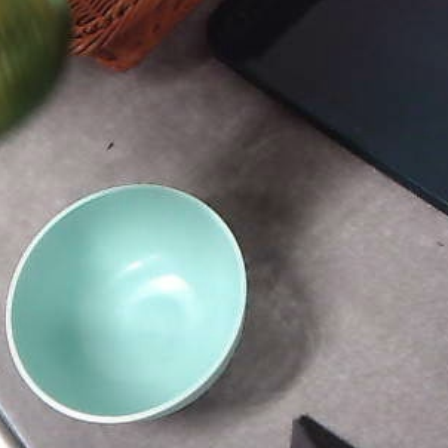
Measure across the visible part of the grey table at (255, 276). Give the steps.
True span ≈ 24.1 cm
Edges: (24, 438), (391, 181)
Apparent span = √((391 − 24)² + (438 − 181)²) = 448 px
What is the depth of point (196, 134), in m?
0.41
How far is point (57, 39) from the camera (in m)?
0.18
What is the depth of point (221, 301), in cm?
33.6
